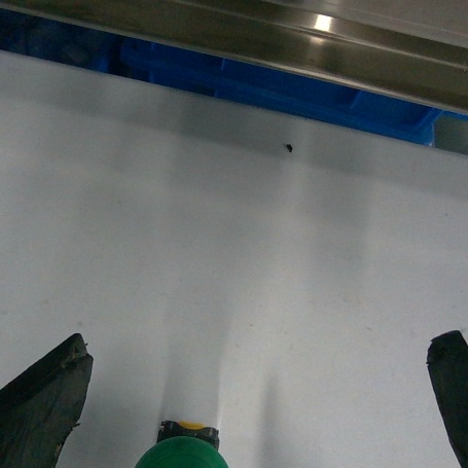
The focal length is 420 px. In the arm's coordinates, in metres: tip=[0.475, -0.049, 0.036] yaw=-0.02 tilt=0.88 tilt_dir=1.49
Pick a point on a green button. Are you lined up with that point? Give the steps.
Green button: at (180, 466)
Spot straight below the gripper: (226, 377)
Offset right in the picture ~ -0.020 m
Offset up in the picture ~ -0.034 m
Picture right, in the arm's axes = (cos(yaw), sin(yaw)) = (cos(-0.02), sin(-0.02)) = (1.000, -0.020)
Picture up, in the arm's axes = (-sin(yaw), cos(yaw)) = (0.020, 1.000)
Move = offset right * picture right + offset up * picture up = -0.020 * (1.000, -0.020) + (-0.034) * (0.020, 1.000) = (-0.021, -0.034) m
Target = tip + move = (0.475, -0.049) + (-0.021, -0.034) = (0.454, -0.083) m
Distance to move = sqrt((-0.021)**2 + (-0.034)**2) = 0.040 m
Lined up (within 0.02 m)? 0.040 >= 0.02, so no
